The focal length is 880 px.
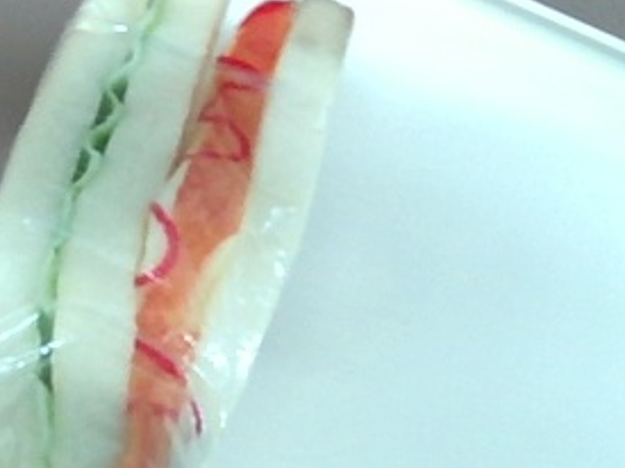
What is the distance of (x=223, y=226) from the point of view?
0.434 ft

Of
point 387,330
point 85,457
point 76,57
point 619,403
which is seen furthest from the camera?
point 619,403

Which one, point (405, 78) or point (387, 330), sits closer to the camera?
point (405, 78)

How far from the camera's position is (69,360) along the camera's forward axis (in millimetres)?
120

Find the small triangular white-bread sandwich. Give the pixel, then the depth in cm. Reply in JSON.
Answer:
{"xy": [137, 316], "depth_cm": 12.4}

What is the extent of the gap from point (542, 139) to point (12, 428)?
236 millimetres

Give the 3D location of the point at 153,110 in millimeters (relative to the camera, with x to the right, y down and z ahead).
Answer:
(-25, -19, 135)

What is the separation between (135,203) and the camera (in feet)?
0.424

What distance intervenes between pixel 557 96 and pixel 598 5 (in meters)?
0.032

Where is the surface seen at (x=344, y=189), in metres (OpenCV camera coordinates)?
(0.010, -0.015, 0.305)

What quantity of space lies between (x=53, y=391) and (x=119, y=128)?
0.041 m

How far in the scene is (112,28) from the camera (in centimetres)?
14.1

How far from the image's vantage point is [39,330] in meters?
0.121

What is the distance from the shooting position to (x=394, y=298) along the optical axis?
1.059 ft

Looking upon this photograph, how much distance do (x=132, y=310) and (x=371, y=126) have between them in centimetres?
18.6

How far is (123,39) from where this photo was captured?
14.0 centimetres

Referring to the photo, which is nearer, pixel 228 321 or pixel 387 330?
pixel 228 321

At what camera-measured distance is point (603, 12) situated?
0.305m
